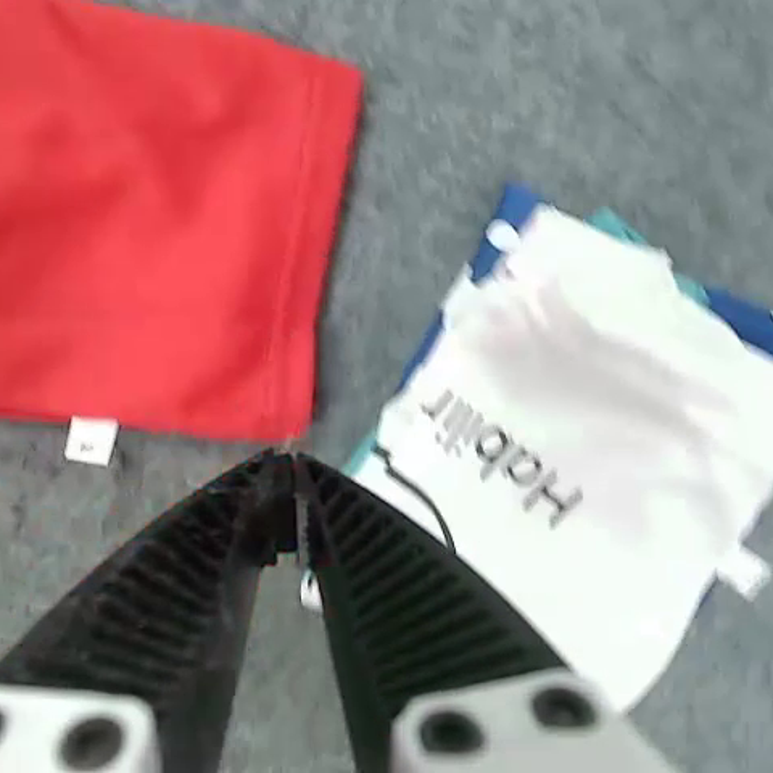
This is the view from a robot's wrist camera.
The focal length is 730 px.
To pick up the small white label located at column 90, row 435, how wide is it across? 1.5 cm
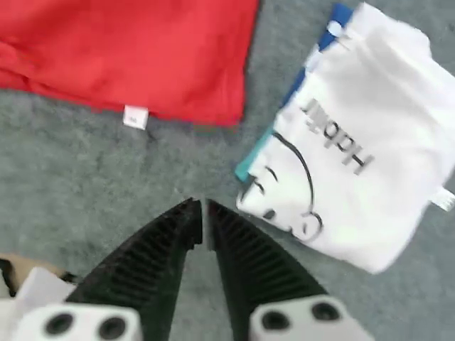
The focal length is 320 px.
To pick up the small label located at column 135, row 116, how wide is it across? 1.7 cm
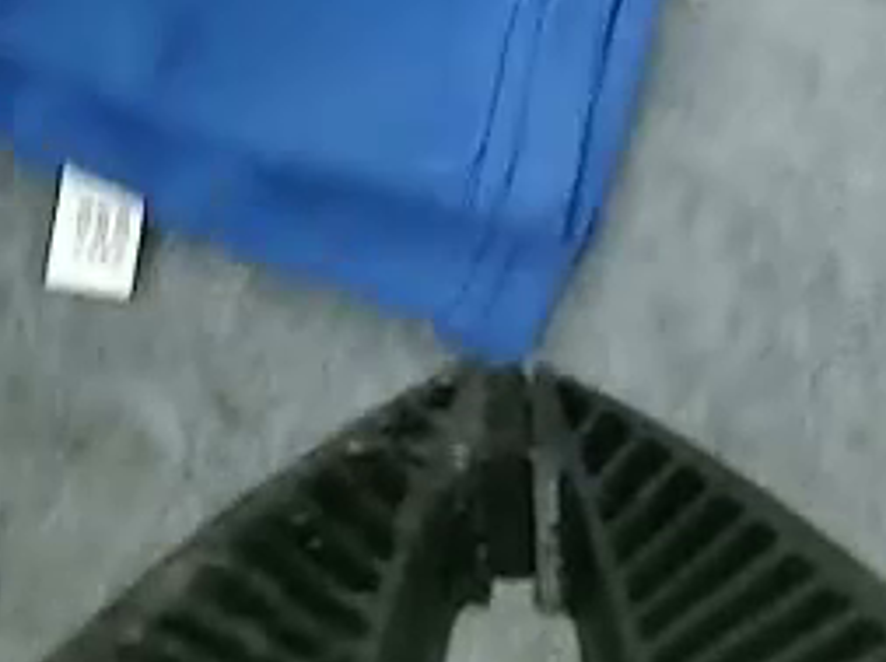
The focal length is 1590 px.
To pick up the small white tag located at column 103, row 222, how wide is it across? 1.4 cm
